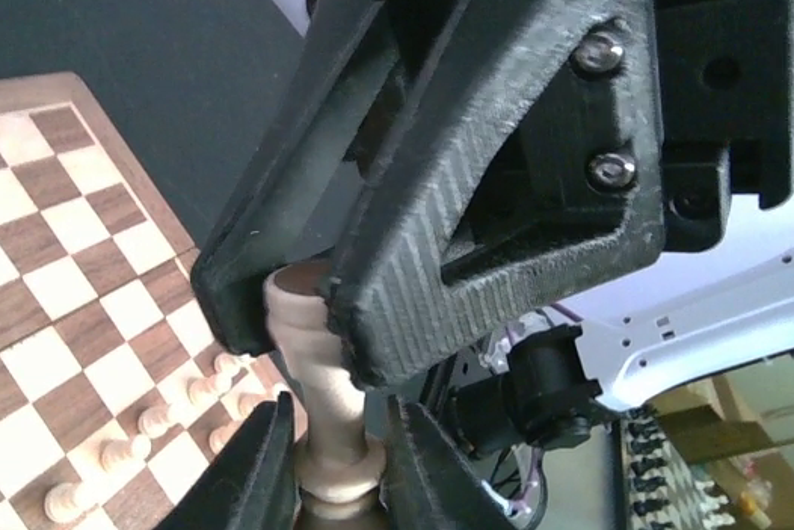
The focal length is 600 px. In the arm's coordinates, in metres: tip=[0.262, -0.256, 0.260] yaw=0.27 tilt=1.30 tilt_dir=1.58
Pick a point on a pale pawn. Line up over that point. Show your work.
Pale pawn: at (68, 500)
Where the gripper would land: (341, 433)
Gap right in the image ≈ 0.035 m, after correcting for the viewing angle (in raw pixels, the point is left of the landing spot)
Gap up in the image ≈ 0.048 m, after correcting for the viewing angle (in raw pixels, the point is below the landing spot)
Image right, in the arm's axes = (cos(yaw), sin(yaw)) = (cos(0.27), sin(0.27)) = (0.964, 0.267)
Image up, in the arm's axes = (-sin(yaw), cos(yaw)) = (-0.267, 0.964)
Move = gap right × image right + gap up × image up = 0.035 × (0.964, 0.267) + 0.048 × (-0.267, 0.964) = (0.021, 0.056) m
Goal = tip + move = (0.262, -0.256) + (0.021, 0.056) = (0.283, -0.200) m
Length of the move = √(0.021² + 0.056²) = 0.060 m
Lined up before the move (within 0.02 m)? 0.060 ≥ 0.02, so no
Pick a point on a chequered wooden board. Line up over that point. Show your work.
Chequered wooden board: at (27, 314)
Where the gripper would land: (341, 433)
Gap right in the image ≈ -0.012 m
Gap up in the image ≈ 0.128 m
Image right, in the arm's axes = (cos(yaw), sin(yaw)) = (cos(0.27), sin(0.27)) = (0.964, 0.267)
Image up, in the arm's axes = (-sin(yaw), cos(yaw)) = (-0.267, 0.964)
Move = gap right × image right + gap up × image up = -0.012 × (0.964, 0.267) + 0.128 × (-0.267, 0.964) = (-0.046, 0.120) m
Goal = tip + move = (0.262, -0.256) + (-0.046, 0.120) = (0.216, -0.136) m
Length of the move = √((-0.046)² + 0.120²) = 0.129 m
Lined up before the move (within 0.02 m)? 0.129 ≥ 0.02, so no
